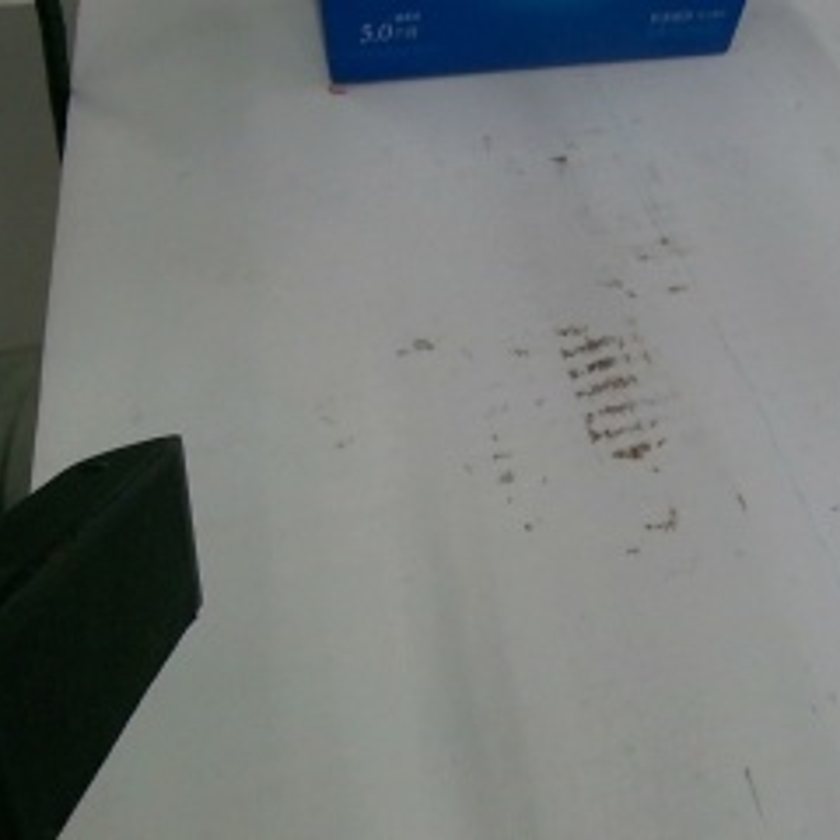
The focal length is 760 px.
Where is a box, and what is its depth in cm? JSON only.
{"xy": [397, 40], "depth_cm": 41.8}
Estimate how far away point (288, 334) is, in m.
0.343
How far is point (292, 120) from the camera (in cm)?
41.9
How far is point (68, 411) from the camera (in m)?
0.316
